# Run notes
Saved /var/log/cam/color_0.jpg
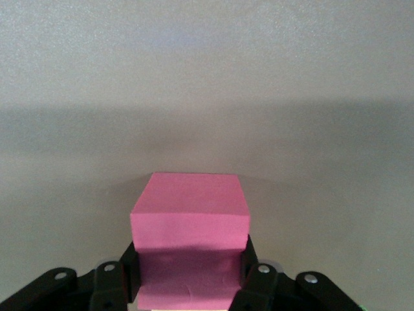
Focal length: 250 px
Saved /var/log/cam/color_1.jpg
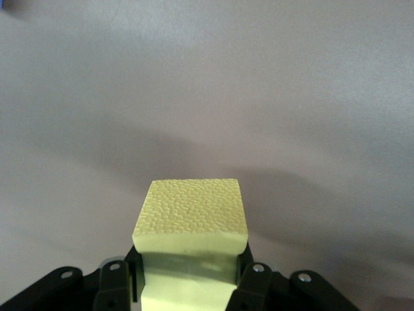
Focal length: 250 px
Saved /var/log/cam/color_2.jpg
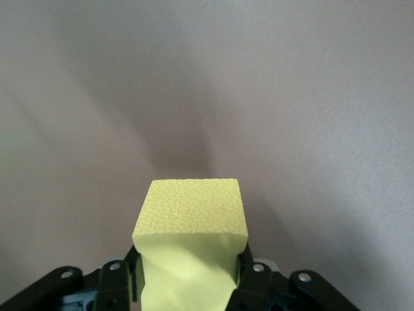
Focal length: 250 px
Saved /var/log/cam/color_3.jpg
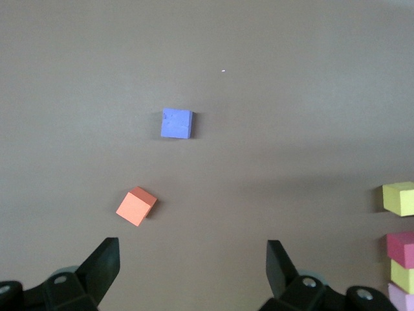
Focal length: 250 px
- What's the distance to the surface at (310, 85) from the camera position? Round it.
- approx. 23 inches
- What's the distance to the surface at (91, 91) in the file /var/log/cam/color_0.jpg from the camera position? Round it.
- approx. 6 inches
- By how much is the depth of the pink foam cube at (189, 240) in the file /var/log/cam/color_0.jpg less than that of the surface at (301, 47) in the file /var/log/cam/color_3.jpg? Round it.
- 18 inches
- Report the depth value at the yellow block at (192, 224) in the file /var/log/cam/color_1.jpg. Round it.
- approx. 5 inches
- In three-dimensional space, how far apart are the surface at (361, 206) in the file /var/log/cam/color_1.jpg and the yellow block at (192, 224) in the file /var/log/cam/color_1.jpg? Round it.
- approx. 8 inches
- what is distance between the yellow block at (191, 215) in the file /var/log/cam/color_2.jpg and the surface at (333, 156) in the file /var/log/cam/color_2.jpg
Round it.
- approx. 7 inches
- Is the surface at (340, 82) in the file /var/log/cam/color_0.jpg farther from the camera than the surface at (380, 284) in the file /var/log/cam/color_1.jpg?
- no
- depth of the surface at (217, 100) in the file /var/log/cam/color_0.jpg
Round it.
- approx. 6 inches
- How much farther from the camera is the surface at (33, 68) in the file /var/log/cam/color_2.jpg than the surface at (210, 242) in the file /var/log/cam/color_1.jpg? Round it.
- 6 inches
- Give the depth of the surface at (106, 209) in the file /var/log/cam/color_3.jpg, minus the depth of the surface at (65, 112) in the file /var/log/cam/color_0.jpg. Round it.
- 19 inches
